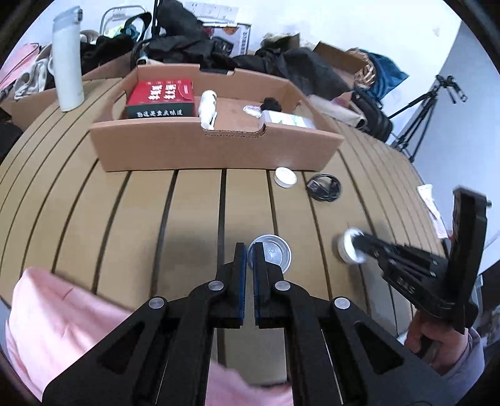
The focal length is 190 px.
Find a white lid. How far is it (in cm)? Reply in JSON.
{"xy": [285, 178], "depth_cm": 24.6}
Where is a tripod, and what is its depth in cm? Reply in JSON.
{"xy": [403, 140], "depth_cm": 86.4}
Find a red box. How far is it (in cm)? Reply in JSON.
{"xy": [153, 97], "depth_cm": 23.9}
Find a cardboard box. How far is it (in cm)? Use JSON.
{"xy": [158, 143], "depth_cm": 18.0}
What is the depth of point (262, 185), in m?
0.238
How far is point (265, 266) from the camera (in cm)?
9.7
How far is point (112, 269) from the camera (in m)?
0.133
